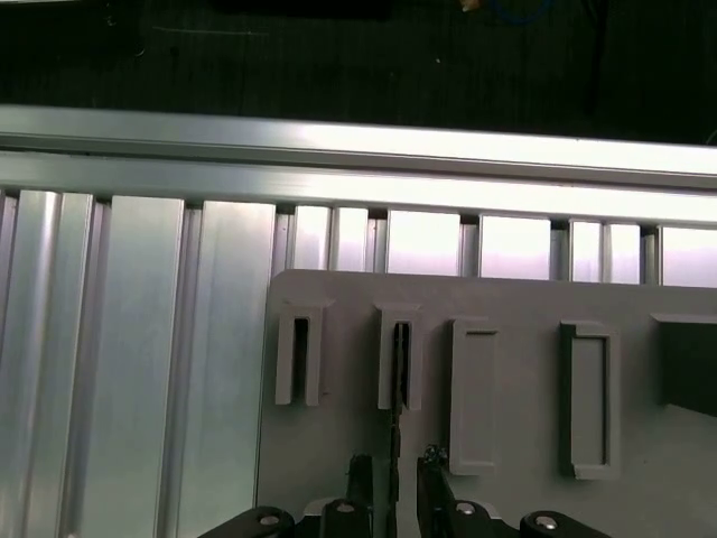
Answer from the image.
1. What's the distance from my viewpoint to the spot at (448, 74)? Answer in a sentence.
Its depth is about 994 millimeters.
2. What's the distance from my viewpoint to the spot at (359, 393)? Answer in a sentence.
Its depth is about 179 millimeters.
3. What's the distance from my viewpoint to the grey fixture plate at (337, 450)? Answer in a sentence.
Its depth is about 178 millimeters.
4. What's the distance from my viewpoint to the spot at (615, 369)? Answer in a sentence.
Its depth is about 170 millimeters.
